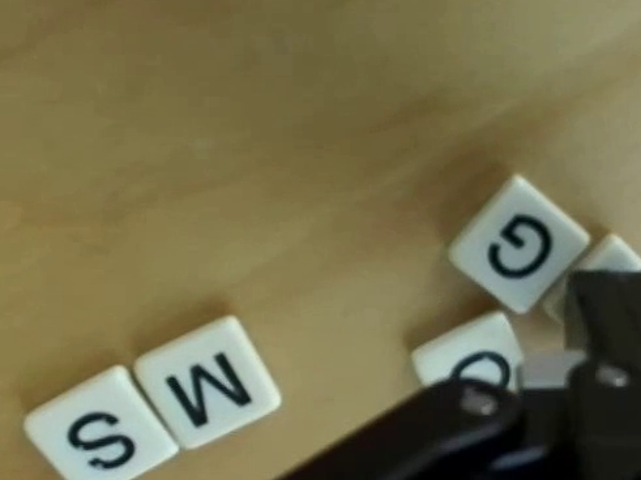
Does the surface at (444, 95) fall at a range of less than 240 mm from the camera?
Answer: Yes.
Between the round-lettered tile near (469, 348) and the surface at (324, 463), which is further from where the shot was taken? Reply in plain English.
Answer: It's the round-lettered tile near (469, 348).
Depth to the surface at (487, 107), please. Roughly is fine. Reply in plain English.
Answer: Around 155 mm.
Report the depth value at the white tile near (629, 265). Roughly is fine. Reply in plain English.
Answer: 166 mm from the camera.
